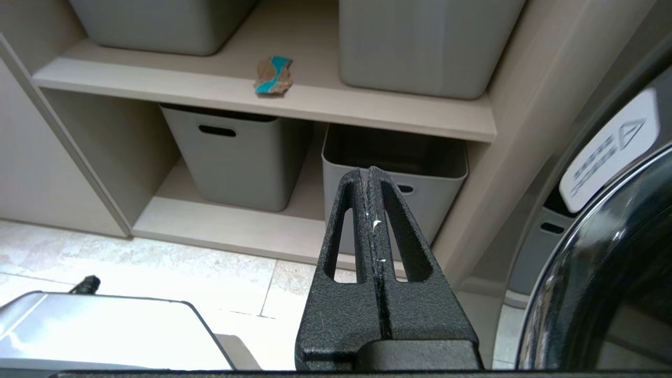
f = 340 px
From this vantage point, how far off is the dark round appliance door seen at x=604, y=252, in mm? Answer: 256 mm
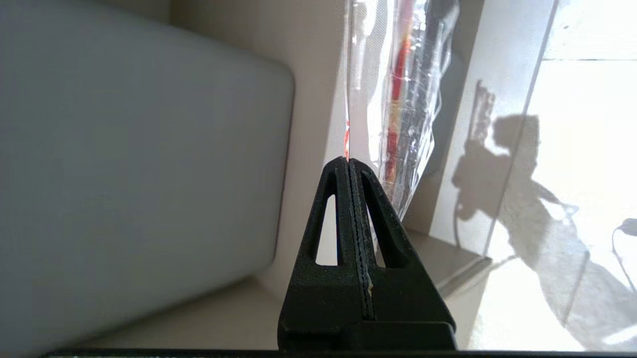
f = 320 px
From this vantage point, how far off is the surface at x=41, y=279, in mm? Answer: 213 mm
